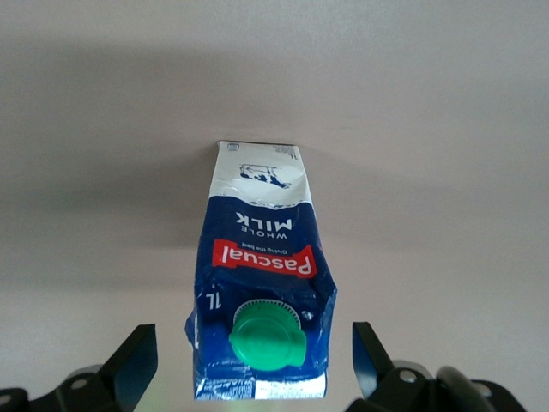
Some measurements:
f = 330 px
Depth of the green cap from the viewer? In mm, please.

142 millimeters.

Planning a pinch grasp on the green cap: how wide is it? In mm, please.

33 millimeters.

